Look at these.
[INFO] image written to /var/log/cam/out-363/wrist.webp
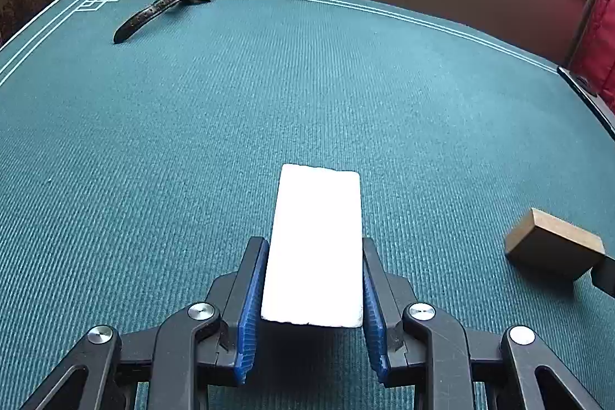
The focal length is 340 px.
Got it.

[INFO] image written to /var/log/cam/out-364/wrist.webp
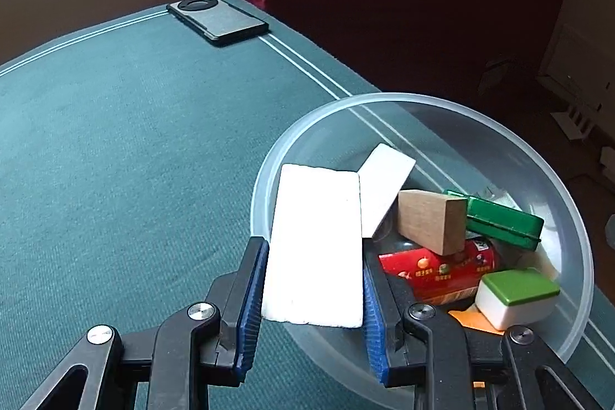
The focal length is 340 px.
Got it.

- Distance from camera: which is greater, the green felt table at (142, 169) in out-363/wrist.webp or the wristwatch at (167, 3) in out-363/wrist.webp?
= wristwatch
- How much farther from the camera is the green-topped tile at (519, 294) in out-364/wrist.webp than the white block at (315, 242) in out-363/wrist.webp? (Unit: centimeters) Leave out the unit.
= 2.9
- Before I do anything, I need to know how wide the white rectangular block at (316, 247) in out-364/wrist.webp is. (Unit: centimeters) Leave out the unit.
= 2.9
